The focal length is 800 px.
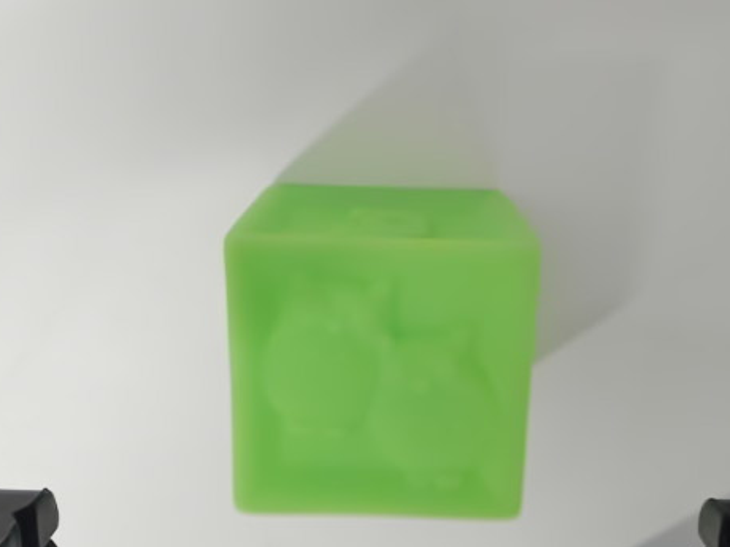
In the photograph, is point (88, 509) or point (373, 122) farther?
point (88, 509)

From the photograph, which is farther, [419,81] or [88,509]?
[88,509]

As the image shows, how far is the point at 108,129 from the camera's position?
0.615 feet

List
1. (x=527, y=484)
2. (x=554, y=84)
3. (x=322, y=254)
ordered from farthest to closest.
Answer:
(x=527, y=484) → (x=554, y=84) → (x=322, y=254)

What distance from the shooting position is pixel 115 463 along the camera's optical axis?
0.683 ft

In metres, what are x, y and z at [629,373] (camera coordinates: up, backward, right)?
(-0.025, -0.197, 0.066)

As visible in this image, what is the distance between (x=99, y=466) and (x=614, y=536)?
13.6cm

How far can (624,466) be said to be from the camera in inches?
8.02

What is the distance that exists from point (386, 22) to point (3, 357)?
12.3 centimetres

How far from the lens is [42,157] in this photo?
7.47 inches

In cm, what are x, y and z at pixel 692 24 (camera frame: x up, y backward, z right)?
(5.5, -17.7, 7.2)

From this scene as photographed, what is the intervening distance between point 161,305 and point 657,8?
0.13 meters

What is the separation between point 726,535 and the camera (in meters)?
0.10

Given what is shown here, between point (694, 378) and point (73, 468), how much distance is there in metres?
0.16

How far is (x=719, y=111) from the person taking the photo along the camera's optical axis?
0.18 meters

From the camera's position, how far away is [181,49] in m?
0.18

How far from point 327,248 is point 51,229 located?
0.289ft

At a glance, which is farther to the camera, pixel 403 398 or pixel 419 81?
pixel 419 81

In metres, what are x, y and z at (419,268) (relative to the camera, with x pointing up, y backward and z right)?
(0.001, -0.138, 0.009)

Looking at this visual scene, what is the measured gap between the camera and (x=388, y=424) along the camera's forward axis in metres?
0.14

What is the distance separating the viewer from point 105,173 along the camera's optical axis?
0.19 metres

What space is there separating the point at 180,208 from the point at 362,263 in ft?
0.23

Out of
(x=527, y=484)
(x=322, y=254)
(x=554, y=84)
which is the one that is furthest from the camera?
(x=527, y=484)
